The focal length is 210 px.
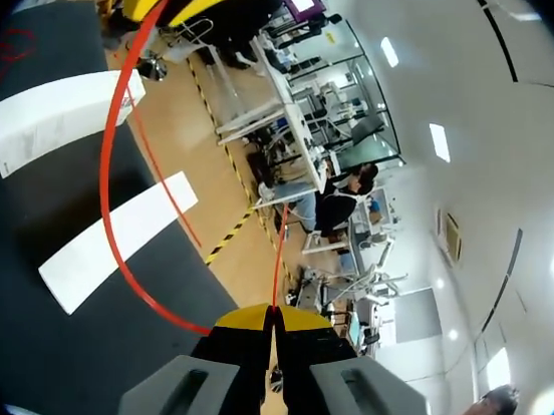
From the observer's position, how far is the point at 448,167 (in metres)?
2.525

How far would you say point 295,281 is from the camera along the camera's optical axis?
2.598 meters

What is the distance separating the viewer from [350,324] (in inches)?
69.11

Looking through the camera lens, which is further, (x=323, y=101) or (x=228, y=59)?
(x=323, y=101)

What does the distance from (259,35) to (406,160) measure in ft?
15.034

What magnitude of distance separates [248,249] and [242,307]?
541mm

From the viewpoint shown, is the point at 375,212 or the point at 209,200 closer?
the point at 209,200

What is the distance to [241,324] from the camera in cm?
7.5

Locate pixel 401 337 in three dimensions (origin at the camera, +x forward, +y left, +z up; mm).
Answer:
(3698, -3010, -3069)

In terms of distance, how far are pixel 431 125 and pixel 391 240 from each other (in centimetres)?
221.9

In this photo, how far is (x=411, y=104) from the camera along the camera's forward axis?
10.508ft

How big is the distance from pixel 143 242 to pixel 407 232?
5170mm

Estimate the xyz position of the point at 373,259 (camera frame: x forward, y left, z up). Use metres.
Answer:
(4.508, -2.280, -1.198)

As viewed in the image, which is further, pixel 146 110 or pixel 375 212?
pixel 375 212

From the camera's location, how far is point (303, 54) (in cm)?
450.4

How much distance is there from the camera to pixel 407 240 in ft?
14.129

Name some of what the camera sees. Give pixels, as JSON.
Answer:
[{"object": "red tape", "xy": [107, 211]}]

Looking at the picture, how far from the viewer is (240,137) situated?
88.53 inches
